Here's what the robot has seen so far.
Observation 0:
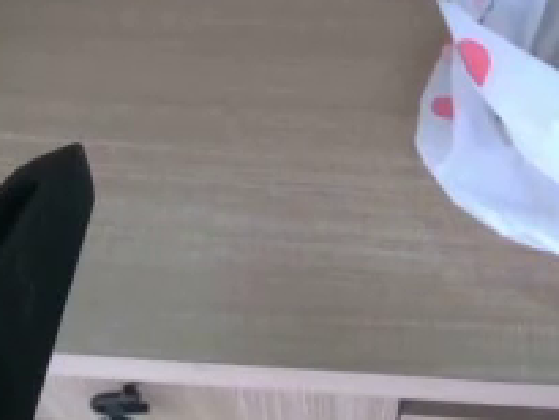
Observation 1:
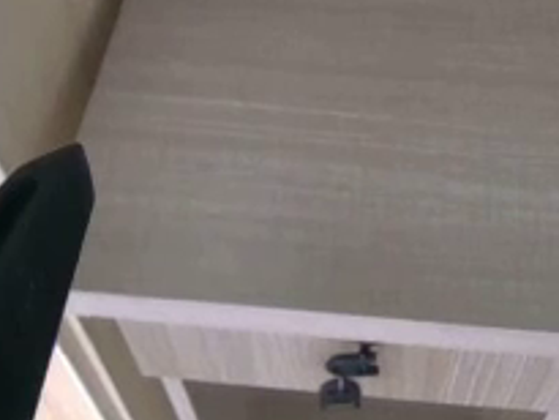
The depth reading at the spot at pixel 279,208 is 486 mm.
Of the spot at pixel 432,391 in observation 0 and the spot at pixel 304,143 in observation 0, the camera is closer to the spot at pixel 432,391 in observation 0.
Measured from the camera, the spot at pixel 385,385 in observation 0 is 441 mm away.
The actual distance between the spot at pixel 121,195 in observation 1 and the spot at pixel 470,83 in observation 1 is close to 211 mm.
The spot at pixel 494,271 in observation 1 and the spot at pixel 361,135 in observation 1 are 110 mm apart.
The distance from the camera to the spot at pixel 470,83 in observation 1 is 529 mm.
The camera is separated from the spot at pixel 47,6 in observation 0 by 576 mm.
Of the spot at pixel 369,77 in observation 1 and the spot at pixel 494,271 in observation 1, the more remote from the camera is the spot at pixel 369,77 in observation 1.
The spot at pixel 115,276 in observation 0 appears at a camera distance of 468 mm.
